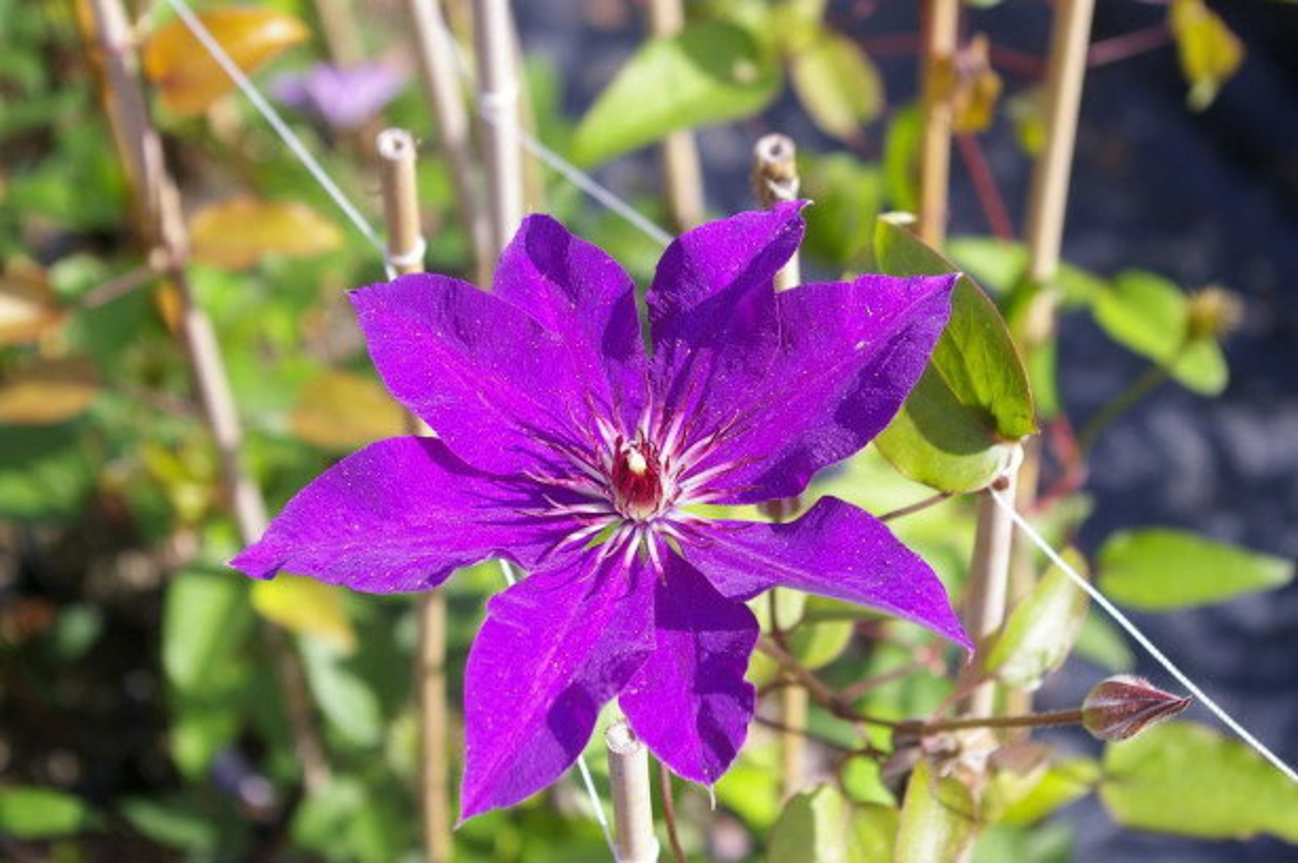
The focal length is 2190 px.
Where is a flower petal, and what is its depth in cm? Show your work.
Position in the image: (399, 522)
Opposite edges: (231, 564), (573, 526)
Size in pixels = √((573 - 231)² + (564 - 526)²) = 344 px
Real size ≈ 6.2 cm
Depth = focal length × real size / size in pixels = 2190 × 6.2 / 344 = 39.5 cm
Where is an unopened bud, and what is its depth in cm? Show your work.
Position in the image: (1128, 707)
Opposite edges: (1083, 714), (1189, 699)
Size in pixels = √((1189 - 1083)² + (714 - 699)²) = 107 px
Real size ≈ 1.9 cm
Depth = focal length × real size / size in pixels = 2190 × 1.9 / 107 = 38.9 cm
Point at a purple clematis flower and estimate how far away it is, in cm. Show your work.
Position in the image: (621, 484)
Opposite edges: (247, 572), (944, 313)
Size in pixels = √((944 - 247)² + (572 - 313)²) = 744 px
Real size ≈ 13.7 cm
Depth = focal length × real size / size in pixels = 2190 × 13.7 / 744 = 40.3 cm
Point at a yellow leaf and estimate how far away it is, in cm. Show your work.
Position in the image: (258, 233)
Opposite edges: (191, 235), (338, 231)
Size in pixels = √((338 - 191)² + (235 - 231)²) = 147 px
Real size ≈ 4.1 cm
Depth = focal length × real size / size in pixels = 2190 × 4.1 / 147 = 61.1 cm
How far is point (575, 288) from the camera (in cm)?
41.2
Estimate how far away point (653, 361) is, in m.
0.418
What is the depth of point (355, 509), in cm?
39.3
